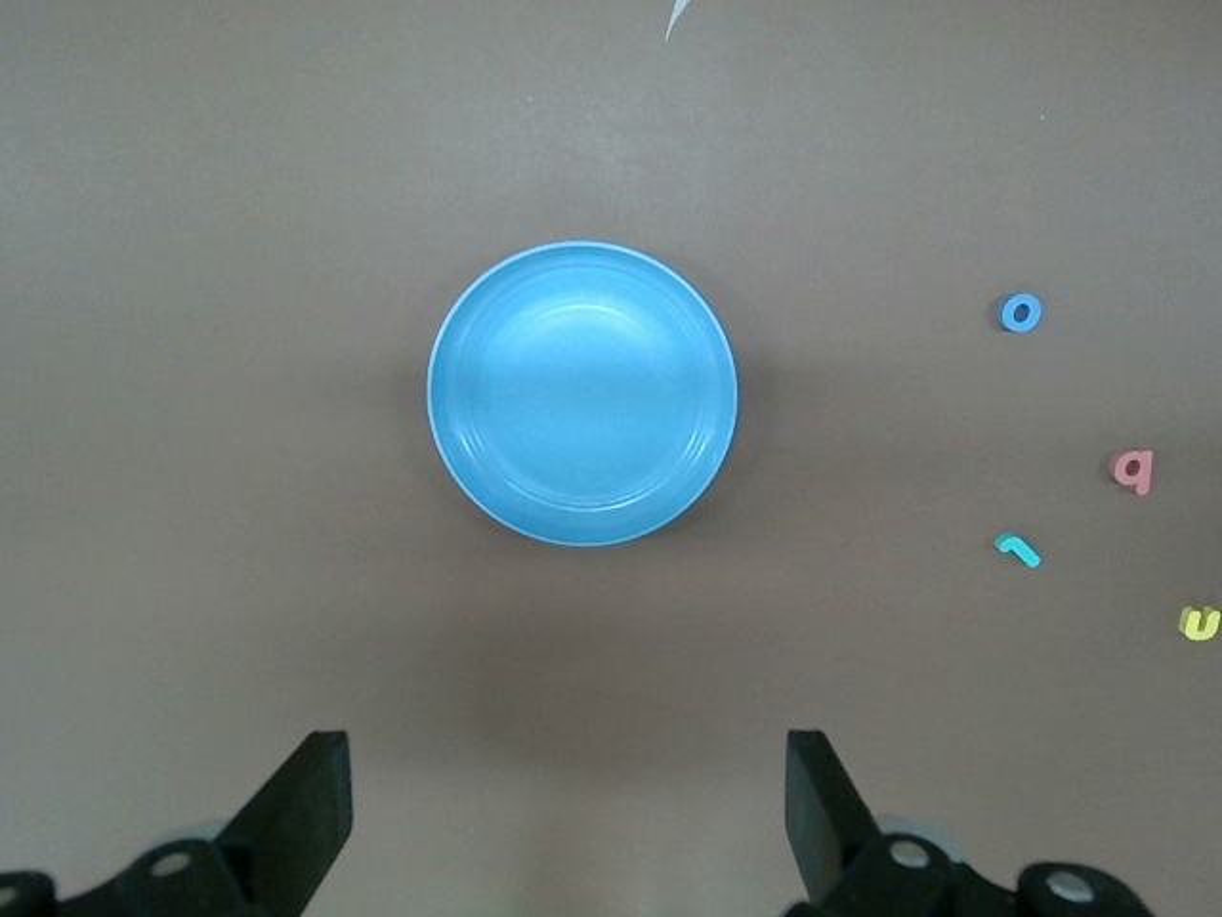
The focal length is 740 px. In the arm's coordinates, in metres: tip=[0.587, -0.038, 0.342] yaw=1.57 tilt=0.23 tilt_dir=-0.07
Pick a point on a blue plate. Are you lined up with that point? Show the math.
Blue plate: at (583, 386)
Where the gripper would land: (608, 398)
Error right in the picture ≈ -0.016 m
Error up in the picture ≈ 0.008 m
Picture right, in the arm's axes = (cos(yaw), sin(yaw)) = (cos(1.57), sin(1.57)) = (0.001, 1.000)
Picture up, in the arm's axes = (-sin(yaw), cos(yaw)) = (-1.000, 0.001)
Move = error right × picture right + error up × picture up = -0.016 × (0.001, 1.000) + 0.008 × (-1.000, 0.001) = (-0.008, -0.016) m
Target = tip + move = (0.587, -0.038) + (-0.008, -0.016) = (0.579, -0.054) m
Distance to move = √((-0.008)² + (-0.016)²) = 0.018 m
Lined up (within 0.02 m)? 0.018 < 0.02, so yes
